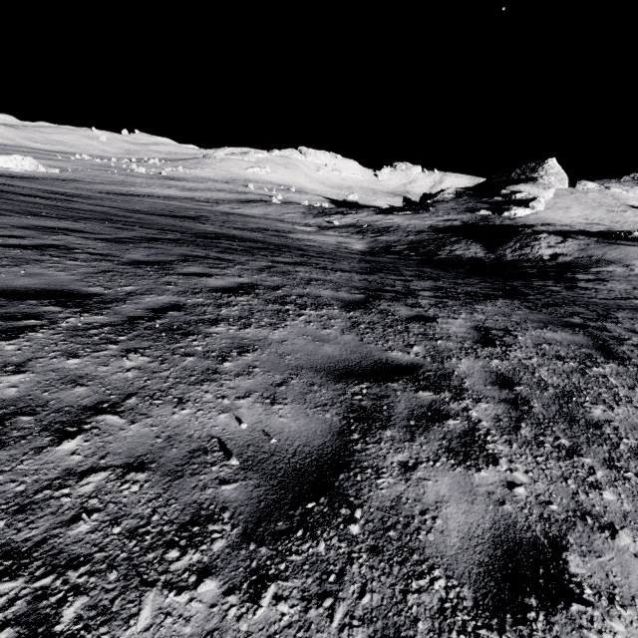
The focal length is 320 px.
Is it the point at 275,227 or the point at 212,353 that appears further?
the point at 275,227

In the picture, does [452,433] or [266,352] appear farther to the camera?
[266,352]

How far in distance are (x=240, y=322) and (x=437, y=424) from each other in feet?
8.40

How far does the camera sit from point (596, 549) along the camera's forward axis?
5.77 feet

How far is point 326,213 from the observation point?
156 feet

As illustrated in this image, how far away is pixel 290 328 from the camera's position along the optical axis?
13.5 feet

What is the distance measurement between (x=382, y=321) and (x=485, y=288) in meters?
7.03

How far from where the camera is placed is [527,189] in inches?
2295

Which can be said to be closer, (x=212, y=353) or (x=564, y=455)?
(x=564, y=455)

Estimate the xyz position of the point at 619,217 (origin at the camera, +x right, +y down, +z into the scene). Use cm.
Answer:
(4649, -1565, 4934)

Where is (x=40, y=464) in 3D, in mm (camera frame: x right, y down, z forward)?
(-1497, 779, 1714)

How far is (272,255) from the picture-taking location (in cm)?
1003

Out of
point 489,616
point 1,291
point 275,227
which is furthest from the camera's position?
point 275,227

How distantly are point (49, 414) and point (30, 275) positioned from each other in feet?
11.5

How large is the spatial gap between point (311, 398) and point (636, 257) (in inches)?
1200

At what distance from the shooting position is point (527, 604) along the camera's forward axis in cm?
144

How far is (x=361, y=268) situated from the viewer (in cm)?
1052

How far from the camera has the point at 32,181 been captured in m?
40.0

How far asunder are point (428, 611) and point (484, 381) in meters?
2.61

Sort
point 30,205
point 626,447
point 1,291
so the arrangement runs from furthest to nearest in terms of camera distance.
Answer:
point 30,205, point 1,291, point 626,447

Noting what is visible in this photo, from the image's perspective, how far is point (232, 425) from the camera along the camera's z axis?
2244 millimetres

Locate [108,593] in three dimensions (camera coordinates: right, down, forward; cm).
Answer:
(-82, 107, 125)

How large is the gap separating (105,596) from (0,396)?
1681 millimetres
